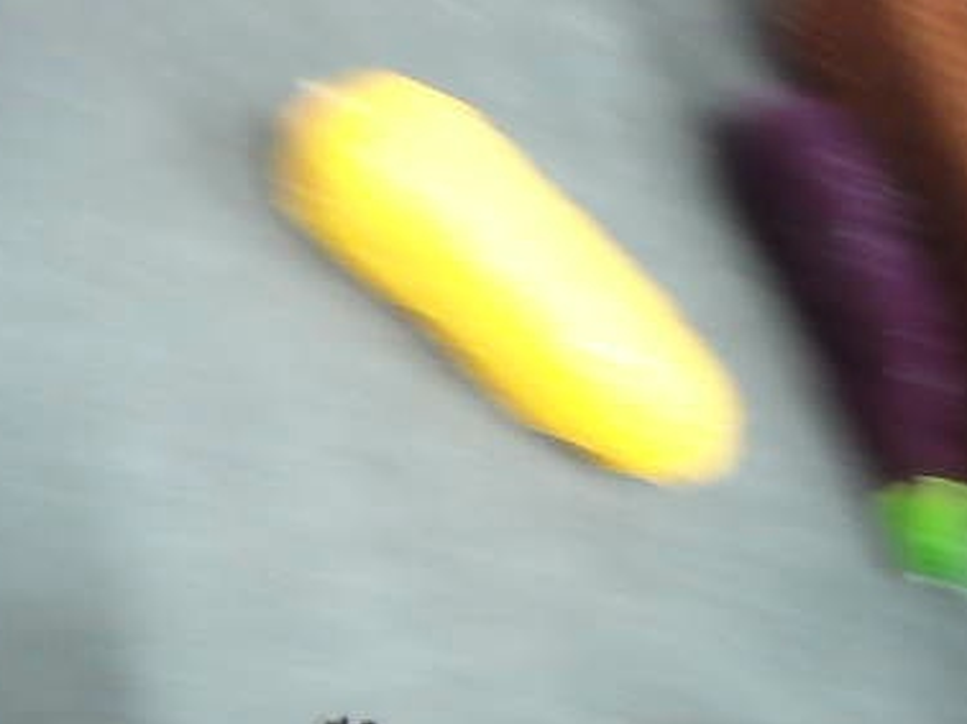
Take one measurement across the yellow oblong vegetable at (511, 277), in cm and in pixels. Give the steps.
True span ≈ 16.1 cm
Endpoints: (303, 92), (728, 470)
Span in pixels = √((728 − 303)² + (470 − 92)²) = 569 px
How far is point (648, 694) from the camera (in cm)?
29.0
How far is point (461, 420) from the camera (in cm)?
30.1
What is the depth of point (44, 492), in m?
0.24
